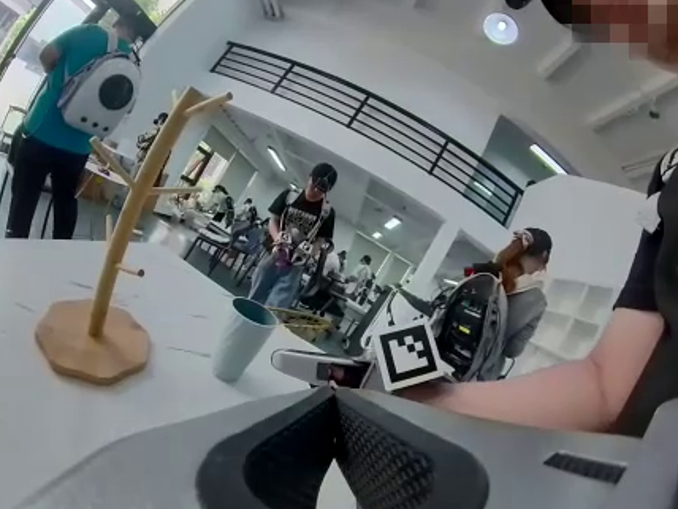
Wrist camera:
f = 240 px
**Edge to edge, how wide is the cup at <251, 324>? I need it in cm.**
Best guess: 6.0 centimetres.

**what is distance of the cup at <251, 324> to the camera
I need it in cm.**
Around 33.0 centimetres.

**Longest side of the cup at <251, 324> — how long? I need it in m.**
It's about 0.133 metres long.

